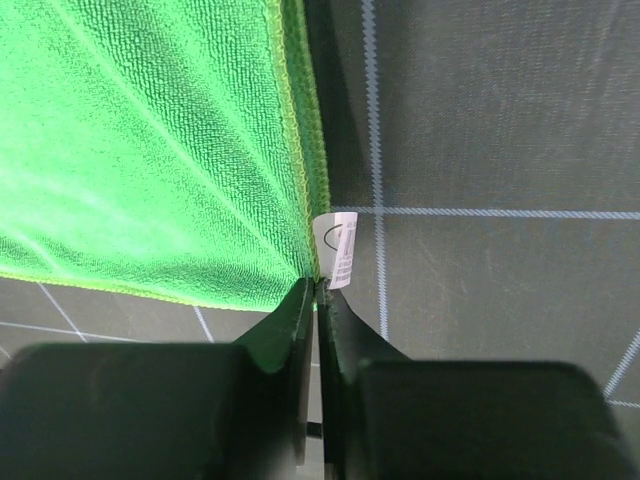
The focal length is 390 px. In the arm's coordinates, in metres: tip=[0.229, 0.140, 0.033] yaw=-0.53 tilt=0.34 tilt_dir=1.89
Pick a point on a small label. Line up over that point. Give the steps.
Small label: pixel (334, 229)
Spot straight below the gripper: (329, 248)
Offset right in the image ≈ 0.008 m
Offset up in the image ≈ 0.027 m
Image right, in the arm's axes = (cos(yaw), sin(yaw)) = (cos(-0.53), sin(-0.53)) = (0.863, -0.506)
Image up, in the arm's axes = (-sin(yaw), cos(yaw)) = (0.506, 0.863)
Move = offset right · image right + offset up · image up = 0.008 · (0.863, -0.506) + 0.027 · (0.506, 0.863) = (0.021, 0.019) m
Goal = tip + move = (0.229, 0.140) + (0.021, 0.019) = (0.250, 0.159) m
Length of the move = √(0.021² + 0.019²) = 0.028 m
Already lined up (within 0.02 m)? 0.028 ≥ 0.02, so no
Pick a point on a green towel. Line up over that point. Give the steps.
Green towel: pixel (163, 167)
Spot straight below the gripper: (329, 248)
Offset right in the image ≈ -0.056 m
Offset up in the image ≈ 0.040 m
Image right, in the arm's axes = (cos(yaw), sin(yaw)) = (cos(-0.53), sin(-0.53)) = (0.863, -0.506)
Image up, in the arm's axes = (-sin(yaw), cos(yaw)) = (0.506, 0.863)
Move = offset right · image right + offset up · image up = -0.056 · (0.863, -0.506) + 0.040 · (0.506, 0.863) = (-0.028, 0.063) m
Goal = tip + move = (0.229, 0.140) + (-0.028, 0.063) = (0.201, 0.203) m
Length of the move = √((-0.028)² + 0.063²) = 0.069 m
Already lined up (within 0.02 m)? 0.069 ≥ 0.02, so no
